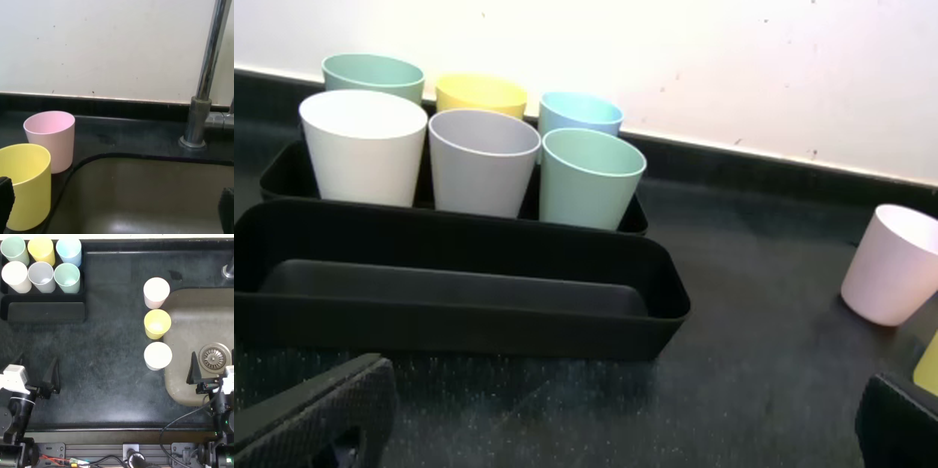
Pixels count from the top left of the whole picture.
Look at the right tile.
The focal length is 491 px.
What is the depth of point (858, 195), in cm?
60.2
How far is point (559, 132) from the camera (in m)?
0.36
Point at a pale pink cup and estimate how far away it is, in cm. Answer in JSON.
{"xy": [906, 263], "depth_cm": 37.5}
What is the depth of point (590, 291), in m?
0.36
